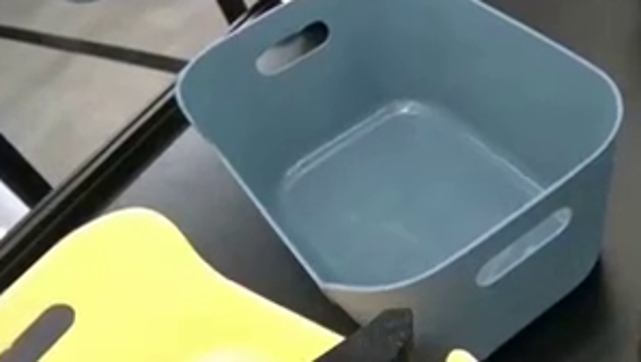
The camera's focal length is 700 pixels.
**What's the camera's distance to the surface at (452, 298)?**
around 33.0 centimeters

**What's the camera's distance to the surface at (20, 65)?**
around 302.6 centimeters

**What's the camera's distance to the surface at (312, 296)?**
around 48.2 centimeters

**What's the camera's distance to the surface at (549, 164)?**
around 44.4 centimeters

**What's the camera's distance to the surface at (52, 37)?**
around 312.1 centimeters

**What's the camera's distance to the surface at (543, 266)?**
around 35.7 centimeters

